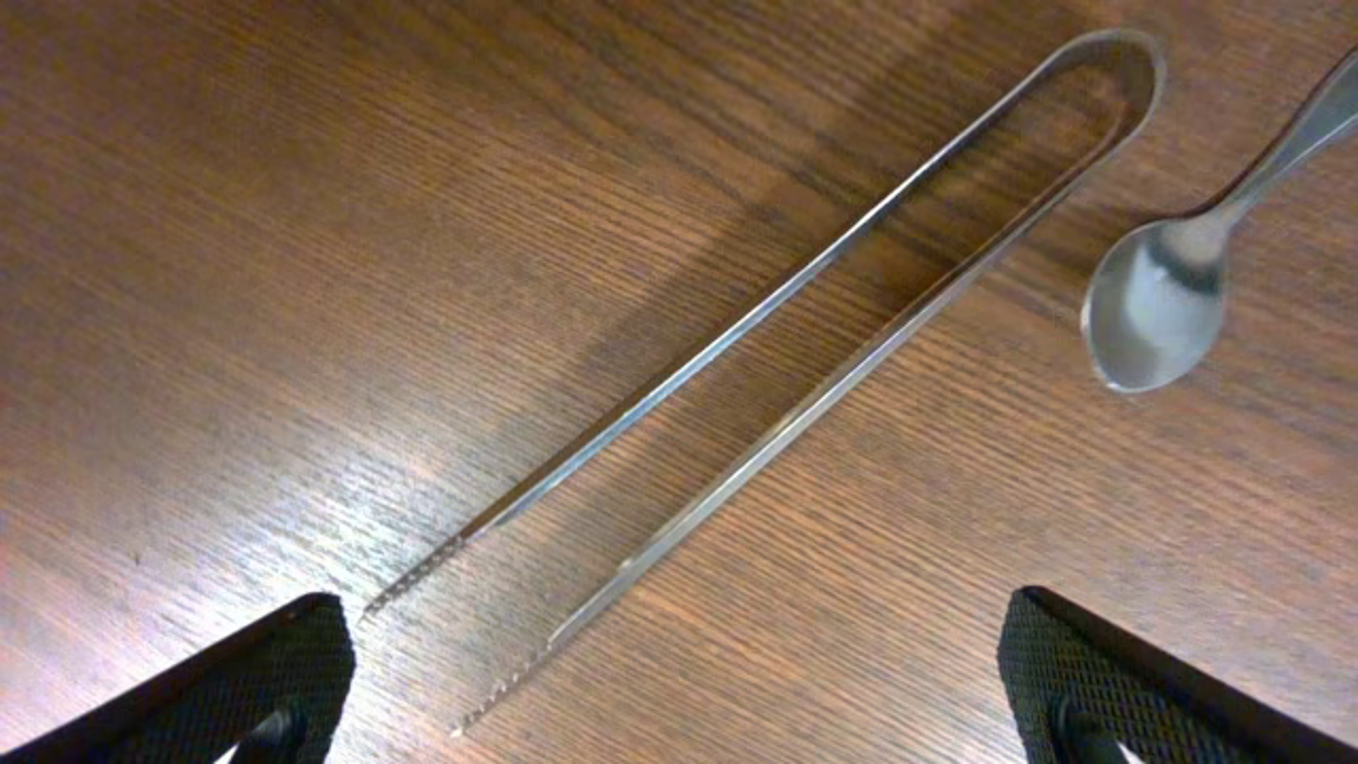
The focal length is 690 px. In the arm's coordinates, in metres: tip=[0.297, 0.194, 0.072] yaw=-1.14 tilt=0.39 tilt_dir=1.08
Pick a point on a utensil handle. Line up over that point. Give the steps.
Utensil handle: pixel (1327, 117)
Spot straight below the gripper: (755, 473)
Offset right in the picture ≈ 0.111 m
Offset up in the picture ≈ 0.081 m
Picture right, in the arm's axes = (cos(yaw), sin(yaw)) = (cos(-1.14), sin(-1.14)) = (0.418, -0.909)
Picture up, in the arm's axes = (-sin(yaw), cos(yaw)) = (0.909, 0.418)
Move = offset right × picture right + offset up × picture up = 0.111 × (0.418, -0.909) + 0.081 × (0.909, 0.418) = (0.120, -0.067) m
Target = tip + move = (0.297, 0.194) + (0.120, -0.067) = (0.417, 0.127) m
Distance to move = √(0.120² + (-0.067)²) = 0.137 m
Lined up already (within 0.02 m)? 0.137 ≥ 0.02, so no
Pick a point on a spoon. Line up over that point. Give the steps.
Spoon: pixel (1153, 315)
Spot straight below the gripper: (755, 473)
Offset right in the picture ≈ 0.085 m
Offset up in the picture ≈ 0.043 m
Picture right, in the arm's axes = (cos(yaw), sin(yaw)) = (cos(-1.14), sin(-1.14)) = (0.418, -0.909)
Picture up, in the arm's axes = (-sin(yaw), cos(yaw)) = (0.909, 0.418)
Move = offset right × picture right + offset up × picture up = 0.085 × (0.418, -0.909) + 0.043 × (0.909, 0.418) = (0.075, -0.059) m
Target = tip + move = (0.297, 0.194) + (0.075, -0.059) = (0.372, 0.135) m
Distance to move = √(0.075² + (-0.059)²) = 0.095 m
Lined up already (within 0.02 m)? 0.095 ≥ 0.02, so no
